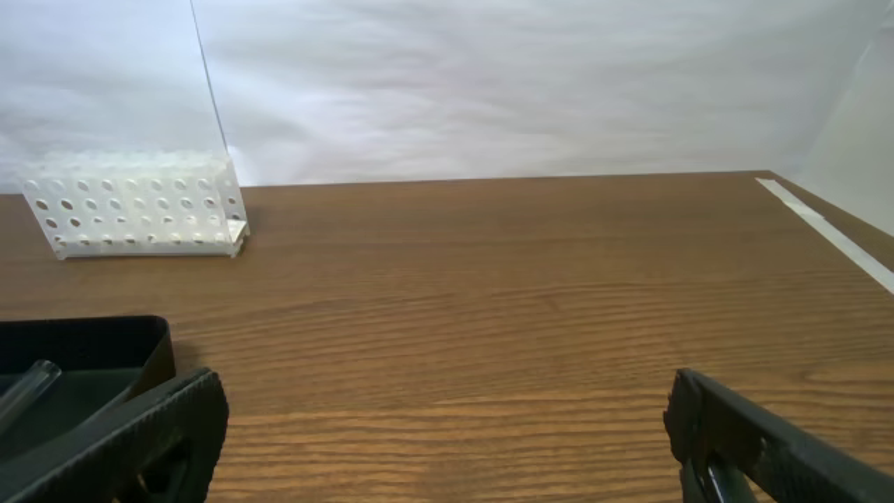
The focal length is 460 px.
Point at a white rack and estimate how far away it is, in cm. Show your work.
Position in the image: (137, 203)
Edge pixels: (133, 153), (134, 253)
Apparent size = √((134 − 133)² + (253 − 153)²) = 100 px
Physical size ≈ 9.8 cm
Distance = focal length × physical size ÷ apparent size = 460 × 9.8 ÷ 100 = 45.1 cm
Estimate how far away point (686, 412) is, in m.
0.086
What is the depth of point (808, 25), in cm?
56.9
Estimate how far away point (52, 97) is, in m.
0.529
